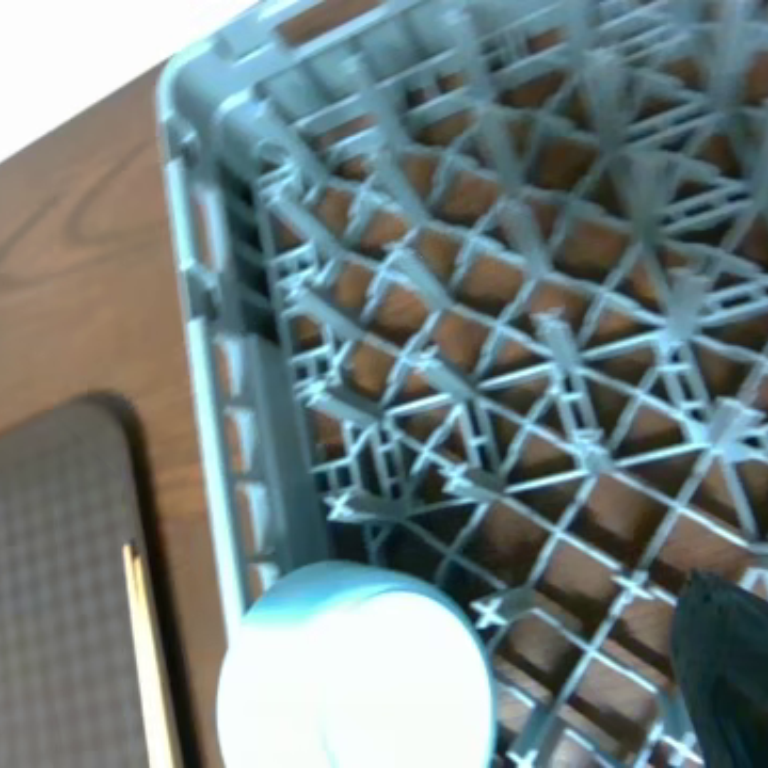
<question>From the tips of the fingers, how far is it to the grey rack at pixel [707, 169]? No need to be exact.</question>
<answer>13in</answer>
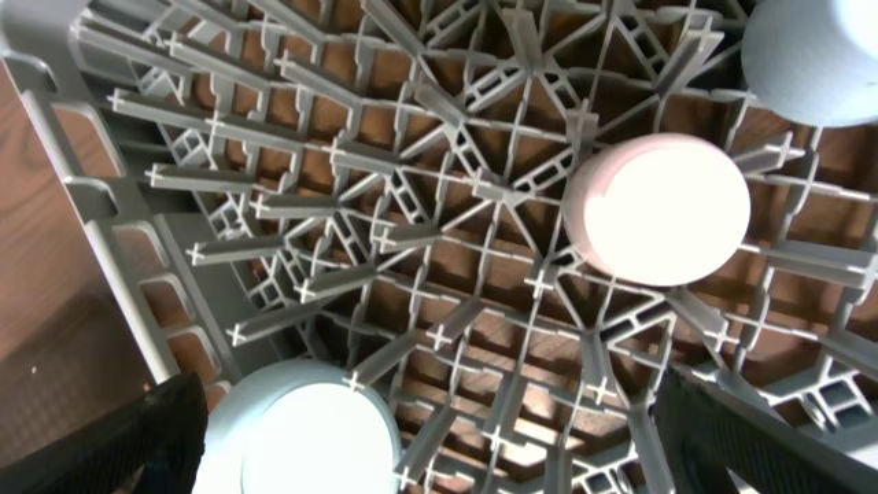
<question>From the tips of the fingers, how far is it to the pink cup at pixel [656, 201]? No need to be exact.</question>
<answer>5in</answer>
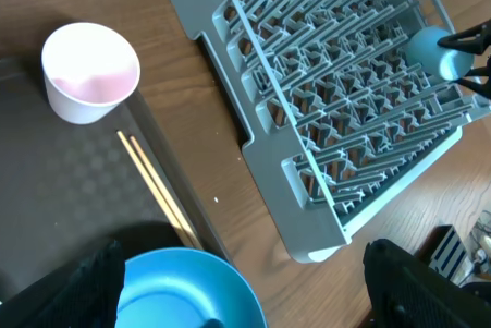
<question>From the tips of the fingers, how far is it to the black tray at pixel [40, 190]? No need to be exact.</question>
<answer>12in</answer>
